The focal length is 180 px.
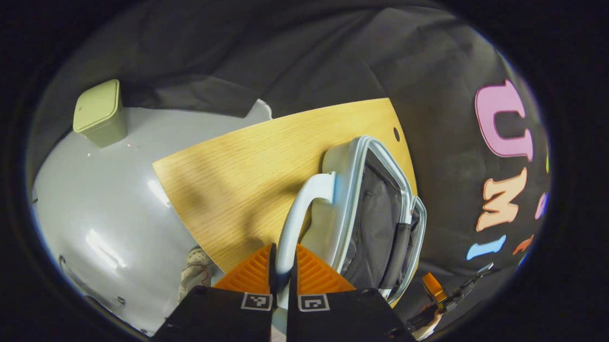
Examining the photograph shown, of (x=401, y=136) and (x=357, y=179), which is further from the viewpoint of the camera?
(x=401, y=136)

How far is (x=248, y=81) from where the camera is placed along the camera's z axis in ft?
2.337

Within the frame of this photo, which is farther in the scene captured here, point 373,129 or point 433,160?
point 433,160

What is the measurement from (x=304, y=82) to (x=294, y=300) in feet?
3.056

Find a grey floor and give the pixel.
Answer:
(106, 195)

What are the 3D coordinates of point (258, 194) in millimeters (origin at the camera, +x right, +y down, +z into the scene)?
(-48, 29, 179)

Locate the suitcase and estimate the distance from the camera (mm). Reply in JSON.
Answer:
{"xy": [351, 195], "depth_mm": 169}

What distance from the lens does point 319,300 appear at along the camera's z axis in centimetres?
6.1

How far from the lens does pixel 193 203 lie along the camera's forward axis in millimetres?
131

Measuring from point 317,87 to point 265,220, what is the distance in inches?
31.85

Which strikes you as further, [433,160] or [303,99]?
[303,99]

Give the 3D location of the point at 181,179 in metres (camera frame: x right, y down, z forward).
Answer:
(-0.107, 0.008, 0.127)

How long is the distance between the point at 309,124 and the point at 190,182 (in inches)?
7.21

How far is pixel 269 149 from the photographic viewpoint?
196 millimetres

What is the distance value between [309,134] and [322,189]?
0.114 m

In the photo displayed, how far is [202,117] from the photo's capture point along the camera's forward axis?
0.784m

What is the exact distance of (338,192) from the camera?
17.7cm

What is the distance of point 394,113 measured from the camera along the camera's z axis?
62.3cm

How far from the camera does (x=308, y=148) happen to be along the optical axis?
240 millimetres

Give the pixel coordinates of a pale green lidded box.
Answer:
[100,113]
